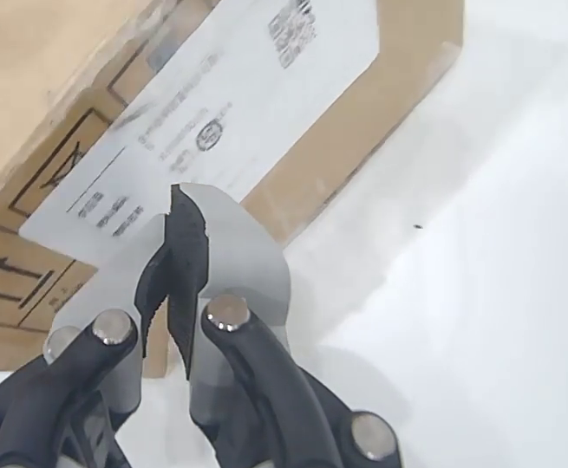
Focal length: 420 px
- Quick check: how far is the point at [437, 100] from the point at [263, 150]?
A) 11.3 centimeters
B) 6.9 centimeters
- A
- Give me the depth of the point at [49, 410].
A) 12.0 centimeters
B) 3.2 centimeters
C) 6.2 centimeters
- C
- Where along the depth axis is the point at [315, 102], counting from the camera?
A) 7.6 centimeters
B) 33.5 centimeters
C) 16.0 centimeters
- C
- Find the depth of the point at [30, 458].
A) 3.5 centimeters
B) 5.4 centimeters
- B
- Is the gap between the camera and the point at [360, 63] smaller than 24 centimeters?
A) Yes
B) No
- A
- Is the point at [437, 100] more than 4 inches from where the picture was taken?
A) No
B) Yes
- B
